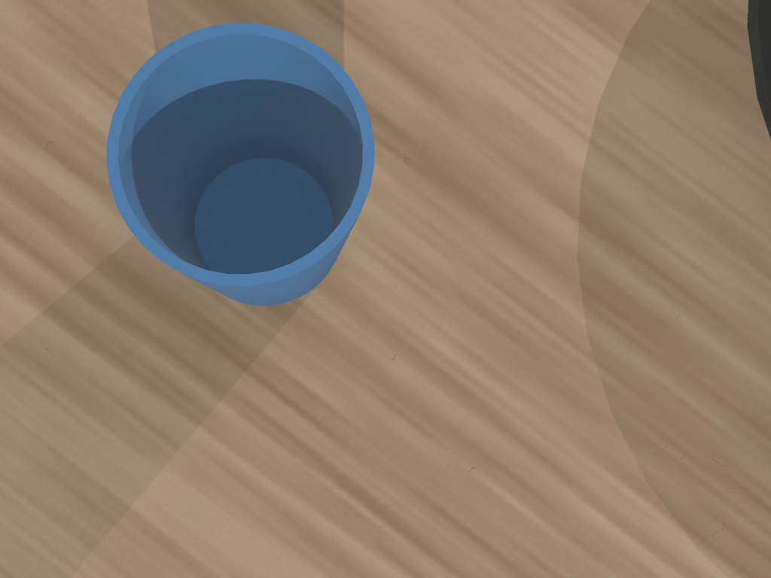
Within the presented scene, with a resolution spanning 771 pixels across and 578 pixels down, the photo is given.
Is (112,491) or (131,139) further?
(112,491)

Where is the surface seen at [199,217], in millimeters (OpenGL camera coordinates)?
(-56, 22, -701)

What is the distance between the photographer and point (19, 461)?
0.695m

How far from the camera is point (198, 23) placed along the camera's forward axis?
2.340 ft

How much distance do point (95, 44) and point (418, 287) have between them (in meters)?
0.124

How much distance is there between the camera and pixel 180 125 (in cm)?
64.1

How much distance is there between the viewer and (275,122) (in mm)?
666

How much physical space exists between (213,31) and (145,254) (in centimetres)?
12.5

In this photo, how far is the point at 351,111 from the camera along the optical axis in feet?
1.964

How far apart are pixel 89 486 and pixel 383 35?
163 millimetres

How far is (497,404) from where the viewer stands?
27.44 inches

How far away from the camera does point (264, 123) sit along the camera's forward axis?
67.0 cm

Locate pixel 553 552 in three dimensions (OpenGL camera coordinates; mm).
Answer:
(50, -78, -691)

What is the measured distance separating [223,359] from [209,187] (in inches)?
2.06

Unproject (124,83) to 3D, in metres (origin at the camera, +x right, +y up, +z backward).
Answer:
(-0.080, 0.063, -0.711)

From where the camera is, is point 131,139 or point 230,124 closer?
point 131,139

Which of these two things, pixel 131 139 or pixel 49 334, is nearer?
pixel 131 139

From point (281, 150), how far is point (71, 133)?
0.067 metres

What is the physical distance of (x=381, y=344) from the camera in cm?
70.0

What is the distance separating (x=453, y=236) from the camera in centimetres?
70.4
